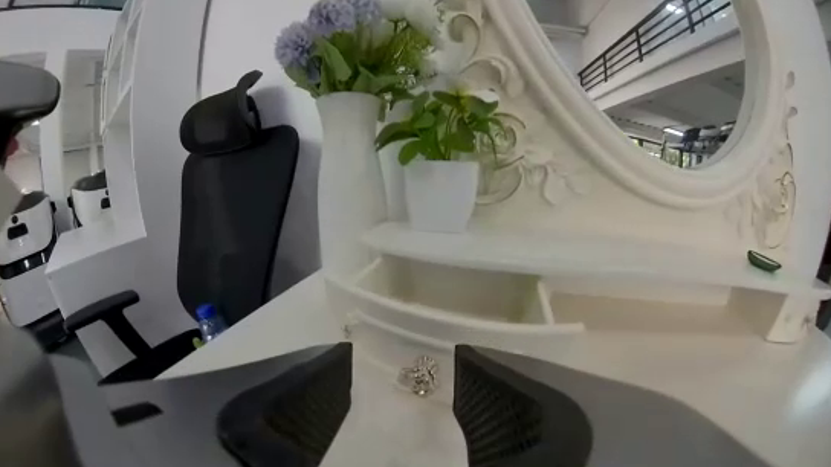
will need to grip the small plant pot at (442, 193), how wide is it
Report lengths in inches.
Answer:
About 2.5 inches.
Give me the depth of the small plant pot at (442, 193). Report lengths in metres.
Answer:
Close to 0.201 metres.
